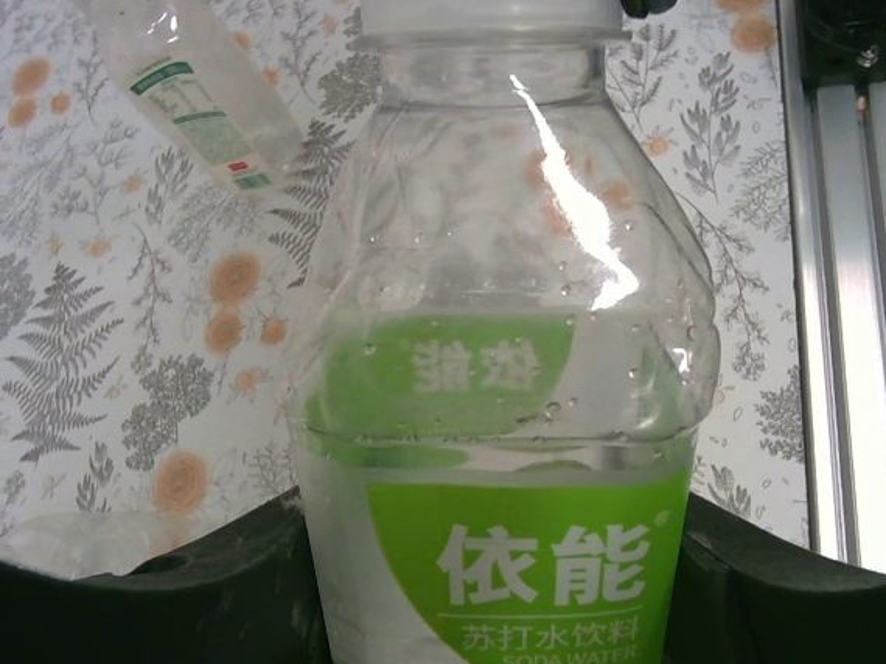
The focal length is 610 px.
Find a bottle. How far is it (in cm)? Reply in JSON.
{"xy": [167, 50], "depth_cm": 33.3}
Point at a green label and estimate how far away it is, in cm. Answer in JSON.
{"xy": [544, 583], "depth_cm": 7.4}
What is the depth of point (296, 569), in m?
0.083
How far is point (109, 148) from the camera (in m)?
0.501
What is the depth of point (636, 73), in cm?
41.6
